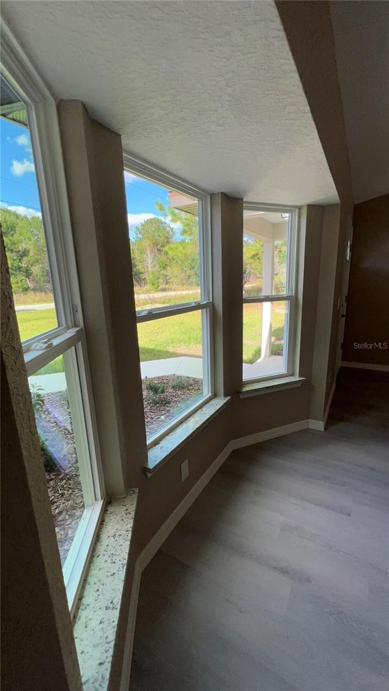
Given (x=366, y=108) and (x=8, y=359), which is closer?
(x=8, y=359)

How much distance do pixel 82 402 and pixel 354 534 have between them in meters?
1.74

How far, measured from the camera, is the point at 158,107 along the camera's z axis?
35.9 inches

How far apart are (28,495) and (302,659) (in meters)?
1.40

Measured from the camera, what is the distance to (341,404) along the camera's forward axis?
10.8 feet

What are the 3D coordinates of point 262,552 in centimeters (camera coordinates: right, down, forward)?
(38, 116, 154)

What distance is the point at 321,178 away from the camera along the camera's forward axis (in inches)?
62.4

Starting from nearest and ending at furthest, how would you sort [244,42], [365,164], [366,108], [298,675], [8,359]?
[8,359] → [244,42] → [298,675] → [366,108] → [365,164]

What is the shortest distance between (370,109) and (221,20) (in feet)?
5.47

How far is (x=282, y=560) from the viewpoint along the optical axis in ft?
4.90

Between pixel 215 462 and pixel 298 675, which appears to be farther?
pixel 215 462

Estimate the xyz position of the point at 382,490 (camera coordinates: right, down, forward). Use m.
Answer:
(1.33, 1.03, 1.95)

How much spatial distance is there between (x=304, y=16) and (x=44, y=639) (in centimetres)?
151

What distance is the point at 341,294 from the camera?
11.3 feet

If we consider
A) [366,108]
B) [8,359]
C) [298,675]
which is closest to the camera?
[8,359]

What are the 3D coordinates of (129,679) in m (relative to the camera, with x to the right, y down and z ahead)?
(-0.25, 1.27, 1.05)

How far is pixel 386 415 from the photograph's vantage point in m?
3.00

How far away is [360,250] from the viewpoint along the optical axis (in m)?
4.29

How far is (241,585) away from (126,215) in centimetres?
184

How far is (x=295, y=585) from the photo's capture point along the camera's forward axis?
1.37 m

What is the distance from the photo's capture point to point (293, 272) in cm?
244

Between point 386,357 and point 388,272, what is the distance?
1325mm
